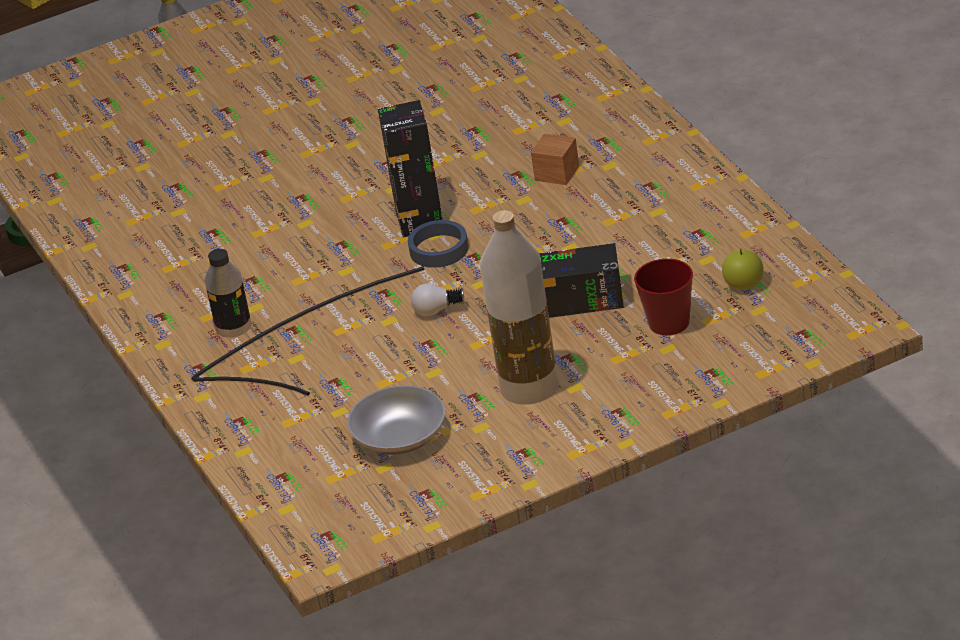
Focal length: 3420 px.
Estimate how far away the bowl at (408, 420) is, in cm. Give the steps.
Actual span: about 14.0 cm
Edges: (348, 420), (443, 420)
Apparent span = 443 - 348 = 95 px
Distance = focal length * actual span / apparent span = 3420 * 14.0 / 95 = 504.0 cm
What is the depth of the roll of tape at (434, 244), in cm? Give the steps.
Actual span: about 9.1 cm
Edges: (409, 248), (467, 239)
Apparent span = sqrt((467 - 409)^2 + (248 - 239)^2) = 59 px
Distance = focal length * actual span / apparent span = 3420 * 9.1 / 59 = 527.5 cm
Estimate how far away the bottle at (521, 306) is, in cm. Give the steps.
Actual span: about 8.7 cm
Edges: (487, 312), (546, 302)
Apparent span = sqrt((546 - 487)^2 + (312 - 302)^2) = 60 px
Distance = focal length * actual span / apparent span = 3420 * 8.7 / 60 = 495.9 cm
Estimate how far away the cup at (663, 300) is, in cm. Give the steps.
Actual span: about 11.4 cm
Edges: (663, 259), (663, 334)
Apparent span = 334 - 259 = 75 px
Distance = focal length * actual span / apparent span = 3420 * 11.4 / 75 = 519.8 cm
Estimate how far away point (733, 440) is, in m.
5.980
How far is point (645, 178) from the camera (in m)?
5.458
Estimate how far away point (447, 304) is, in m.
5.226
